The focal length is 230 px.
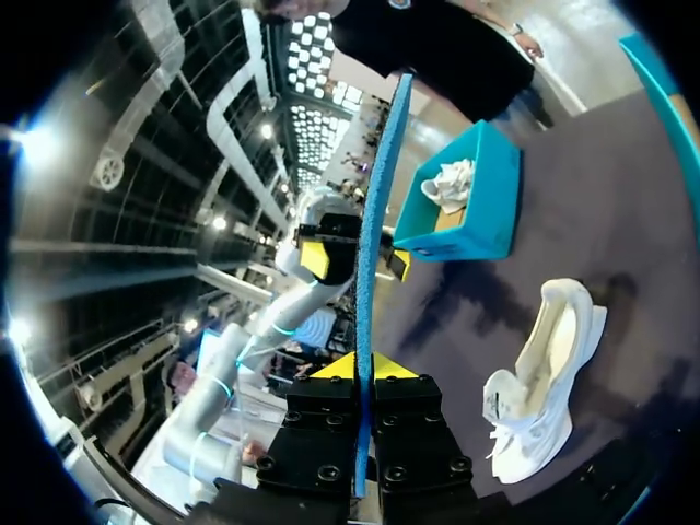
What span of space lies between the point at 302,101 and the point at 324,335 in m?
7.243

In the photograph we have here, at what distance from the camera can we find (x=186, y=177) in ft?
13.246

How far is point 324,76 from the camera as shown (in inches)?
192.59

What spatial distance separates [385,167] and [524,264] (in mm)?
412

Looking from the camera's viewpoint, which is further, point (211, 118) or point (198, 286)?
point (198, 286)

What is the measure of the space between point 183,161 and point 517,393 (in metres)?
6.216

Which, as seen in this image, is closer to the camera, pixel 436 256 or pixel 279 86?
pixel 436 256

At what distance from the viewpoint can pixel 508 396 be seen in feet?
0.625

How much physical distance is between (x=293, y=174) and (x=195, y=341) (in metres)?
6.719

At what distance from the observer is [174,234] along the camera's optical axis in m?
4.395

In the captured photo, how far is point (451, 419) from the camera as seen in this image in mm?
376

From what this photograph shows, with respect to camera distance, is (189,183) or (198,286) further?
(198,286)

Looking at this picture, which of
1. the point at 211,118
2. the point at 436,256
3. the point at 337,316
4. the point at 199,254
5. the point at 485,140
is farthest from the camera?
the point at 199,254

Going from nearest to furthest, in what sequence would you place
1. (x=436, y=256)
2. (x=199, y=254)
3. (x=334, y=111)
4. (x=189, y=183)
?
(x=436, y=256), (x=189, y=183), (x=199, y=254), (x=334, y=111)

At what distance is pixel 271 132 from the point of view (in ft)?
20.980

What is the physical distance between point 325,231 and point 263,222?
812.9 cm

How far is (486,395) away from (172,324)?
7721 millimetres

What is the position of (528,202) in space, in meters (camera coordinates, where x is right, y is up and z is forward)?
(0.351, 0.142, 0.390)

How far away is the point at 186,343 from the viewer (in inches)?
216.23

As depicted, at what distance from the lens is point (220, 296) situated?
6.519 m

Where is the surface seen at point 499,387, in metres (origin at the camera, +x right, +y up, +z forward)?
(0.143, -0.127, 0.191)

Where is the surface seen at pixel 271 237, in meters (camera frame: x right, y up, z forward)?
(-3.276, 1.086, 7.562)

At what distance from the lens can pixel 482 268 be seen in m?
0.484
